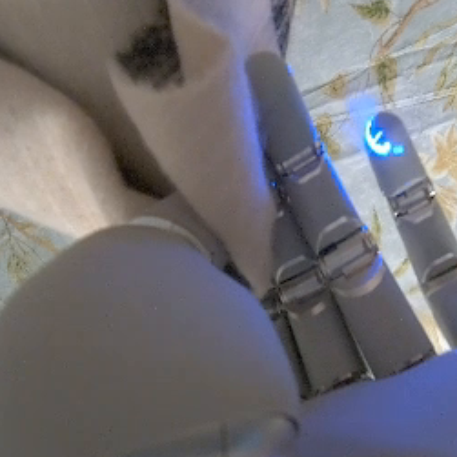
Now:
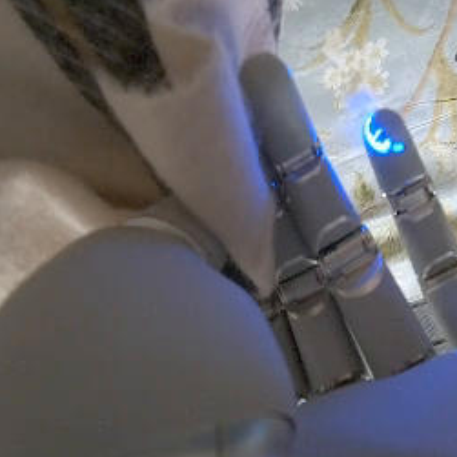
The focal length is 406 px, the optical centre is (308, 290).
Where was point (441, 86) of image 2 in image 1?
out of view
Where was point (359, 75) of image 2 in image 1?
out of view
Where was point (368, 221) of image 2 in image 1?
out of view
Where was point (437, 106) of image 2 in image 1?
out of view
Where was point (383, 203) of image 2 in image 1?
out of view
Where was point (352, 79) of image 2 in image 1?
out of view
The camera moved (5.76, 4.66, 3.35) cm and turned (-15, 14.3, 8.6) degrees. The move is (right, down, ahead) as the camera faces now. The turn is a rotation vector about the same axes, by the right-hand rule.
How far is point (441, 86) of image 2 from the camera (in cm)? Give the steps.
In image 1: out of view, so can't triangulate
Depth by eye ≈ 46.1 cm
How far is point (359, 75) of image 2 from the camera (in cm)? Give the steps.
In image 1: out of view, so can't triangulate
Depth by eye ≈ 45.0 cm
